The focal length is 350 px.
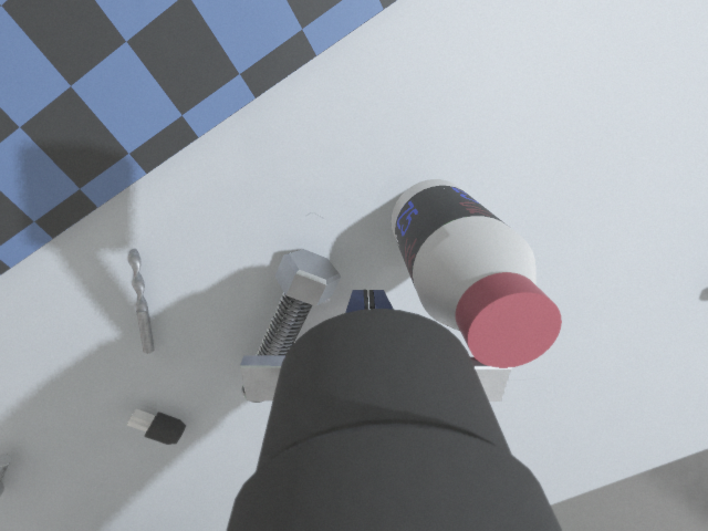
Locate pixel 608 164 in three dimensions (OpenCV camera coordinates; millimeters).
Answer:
(146, -58, 198)

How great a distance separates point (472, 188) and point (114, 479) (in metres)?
0.38

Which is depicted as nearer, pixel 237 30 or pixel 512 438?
pixel 237 30

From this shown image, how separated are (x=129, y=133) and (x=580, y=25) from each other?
0.749ft

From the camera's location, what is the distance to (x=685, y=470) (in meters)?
1.52

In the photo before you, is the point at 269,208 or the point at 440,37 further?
the point at 269,208

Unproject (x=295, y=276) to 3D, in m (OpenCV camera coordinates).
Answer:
(-0.031, 0.006, 0.186)

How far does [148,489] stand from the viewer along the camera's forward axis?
313 millimetres

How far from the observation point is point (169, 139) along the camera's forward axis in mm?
178

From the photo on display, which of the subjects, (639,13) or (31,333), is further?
(31,333)

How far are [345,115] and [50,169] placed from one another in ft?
0.52

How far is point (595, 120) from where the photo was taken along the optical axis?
186mm

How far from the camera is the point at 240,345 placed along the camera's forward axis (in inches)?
9.61

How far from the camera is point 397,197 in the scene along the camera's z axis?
201mm

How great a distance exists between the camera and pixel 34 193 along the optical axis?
187 mm

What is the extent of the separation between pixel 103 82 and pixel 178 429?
236mm

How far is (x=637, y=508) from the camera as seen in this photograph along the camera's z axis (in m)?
1.64
